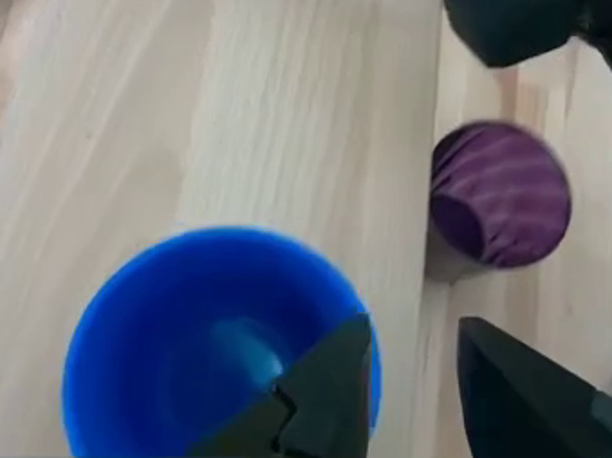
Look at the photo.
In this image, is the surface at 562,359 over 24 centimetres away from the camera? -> Yes.
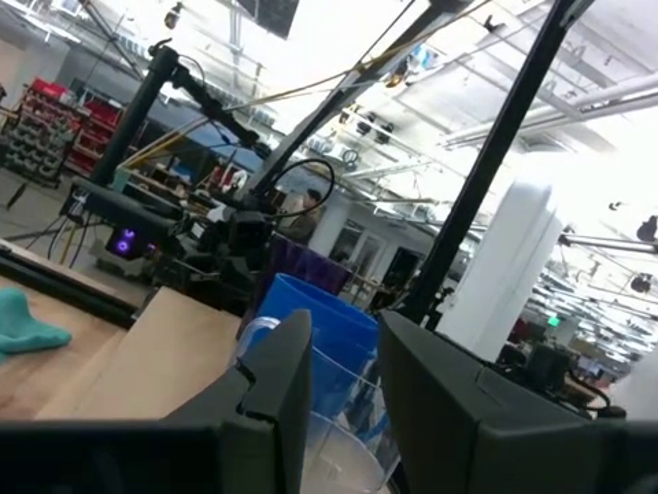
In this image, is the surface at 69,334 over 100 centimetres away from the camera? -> No.
